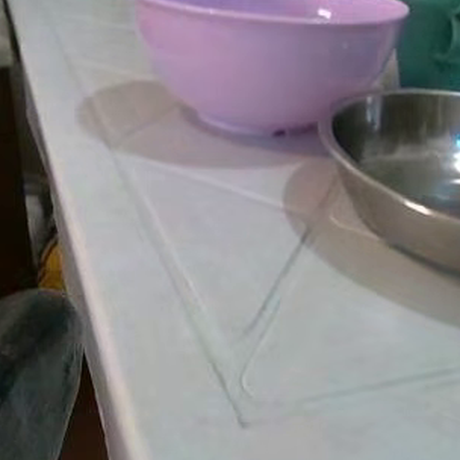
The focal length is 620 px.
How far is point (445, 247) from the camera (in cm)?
21.4
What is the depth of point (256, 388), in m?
0.17
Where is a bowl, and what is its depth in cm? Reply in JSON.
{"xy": [259, 52], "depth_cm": 26.9}
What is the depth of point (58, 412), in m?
0.09
